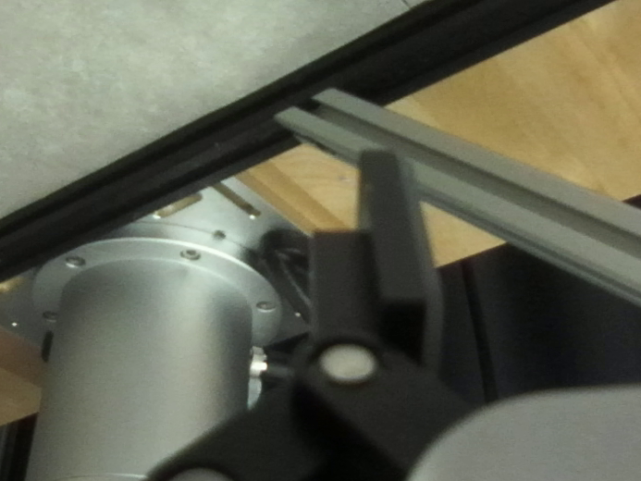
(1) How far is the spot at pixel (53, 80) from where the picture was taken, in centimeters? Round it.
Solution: approx. 38cm
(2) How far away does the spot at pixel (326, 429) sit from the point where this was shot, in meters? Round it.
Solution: approx. 0.11m
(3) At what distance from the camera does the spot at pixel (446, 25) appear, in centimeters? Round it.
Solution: approx. 34cm
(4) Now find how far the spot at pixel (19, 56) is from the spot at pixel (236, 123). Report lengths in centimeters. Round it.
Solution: approx. 9cm
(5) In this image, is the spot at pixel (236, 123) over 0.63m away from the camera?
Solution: no
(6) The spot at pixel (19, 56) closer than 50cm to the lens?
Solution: yes
